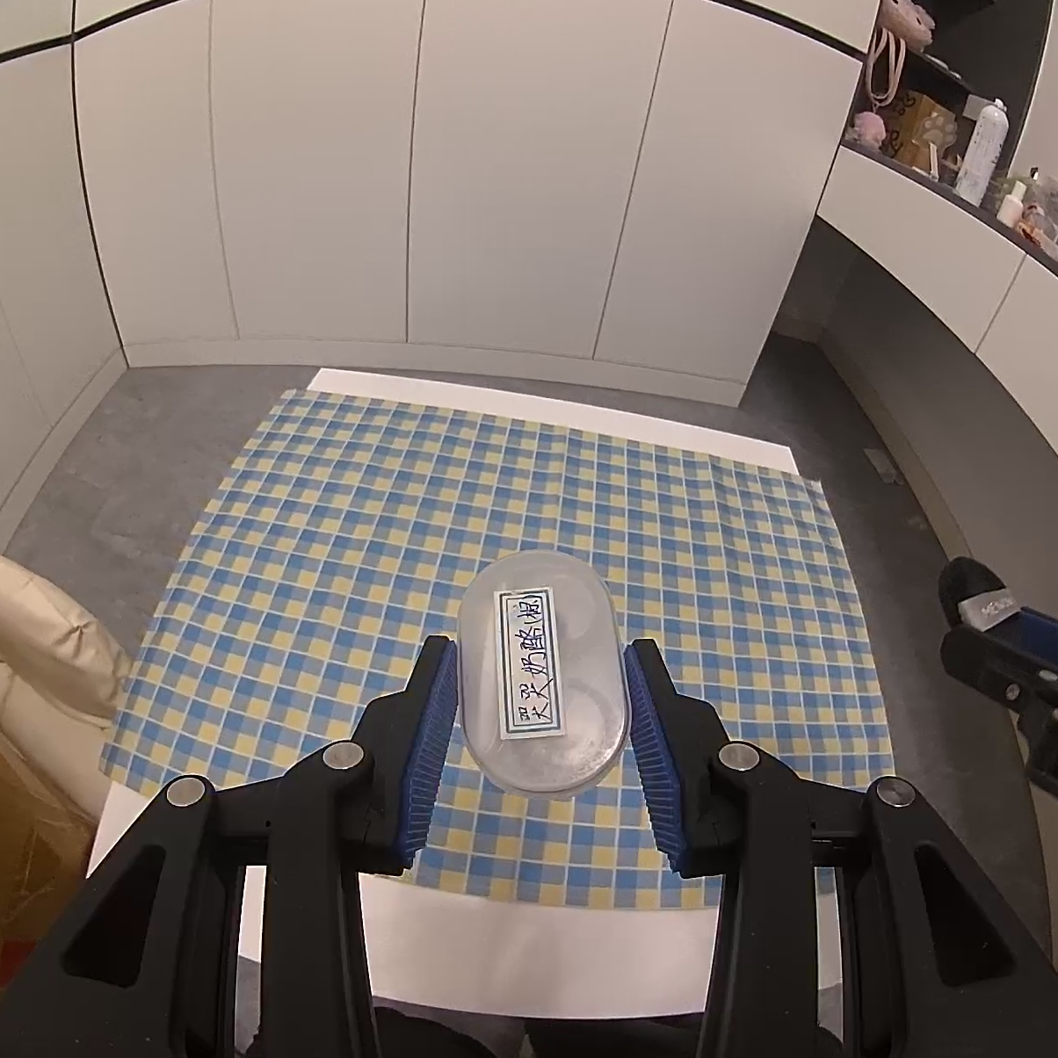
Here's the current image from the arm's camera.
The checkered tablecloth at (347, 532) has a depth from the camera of 41.4 cm.
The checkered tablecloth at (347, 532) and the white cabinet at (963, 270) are 92.5 cm apart.
